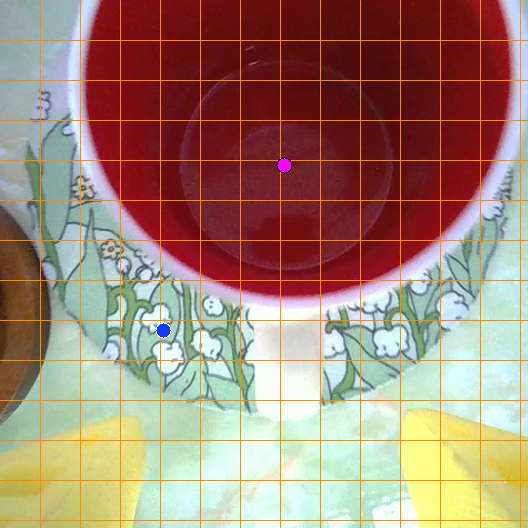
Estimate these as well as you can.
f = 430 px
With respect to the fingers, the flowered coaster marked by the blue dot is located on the left.
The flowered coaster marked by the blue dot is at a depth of 160mm.
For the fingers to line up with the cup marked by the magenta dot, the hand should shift 5mm to the right.
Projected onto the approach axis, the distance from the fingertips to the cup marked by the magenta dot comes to 86mm.
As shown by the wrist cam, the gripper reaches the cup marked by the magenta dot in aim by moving up.
